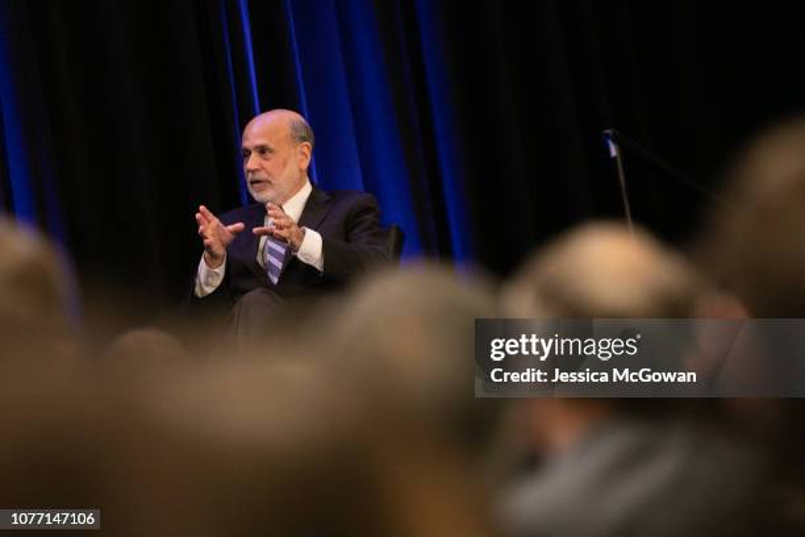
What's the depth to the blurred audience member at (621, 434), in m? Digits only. 2.23
